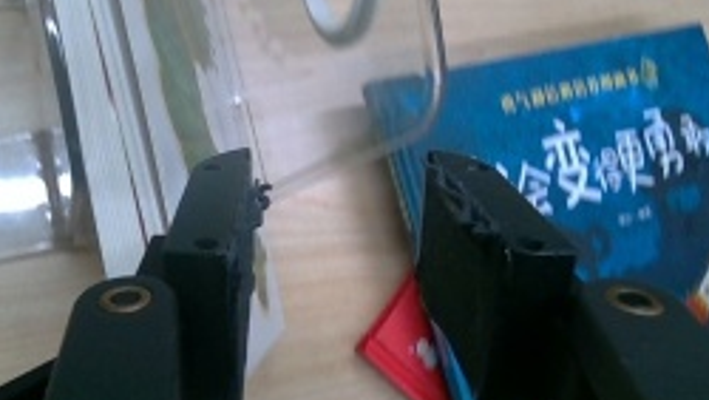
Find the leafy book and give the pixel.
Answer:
(160, 52)

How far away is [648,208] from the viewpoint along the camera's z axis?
0.328 m

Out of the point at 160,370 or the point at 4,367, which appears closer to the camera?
the point at 160,370

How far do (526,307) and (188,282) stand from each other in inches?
1.67

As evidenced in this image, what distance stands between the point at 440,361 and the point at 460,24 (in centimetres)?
17.3

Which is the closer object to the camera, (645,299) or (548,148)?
(645,299)

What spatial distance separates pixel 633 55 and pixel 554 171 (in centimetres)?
8.9

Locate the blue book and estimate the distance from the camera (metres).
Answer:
[613, 163], 0.323 metres

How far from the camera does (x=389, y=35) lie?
15.3cm

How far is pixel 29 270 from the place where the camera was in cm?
22.3

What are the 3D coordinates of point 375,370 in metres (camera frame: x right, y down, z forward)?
(0.009, 0.076, 0.280)

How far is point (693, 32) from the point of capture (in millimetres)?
365

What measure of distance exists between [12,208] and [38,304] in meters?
0.039

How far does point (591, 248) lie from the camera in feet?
1.009

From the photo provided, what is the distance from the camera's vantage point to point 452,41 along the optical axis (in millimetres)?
328

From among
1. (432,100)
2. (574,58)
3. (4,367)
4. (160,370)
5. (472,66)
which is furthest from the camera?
(574,58)

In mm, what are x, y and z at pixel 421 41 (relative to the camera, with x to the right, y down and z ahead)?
(15, -37, 144)

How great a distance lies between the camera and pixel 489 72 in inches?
11.72

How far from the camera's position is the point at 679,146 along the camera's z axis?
0.345m
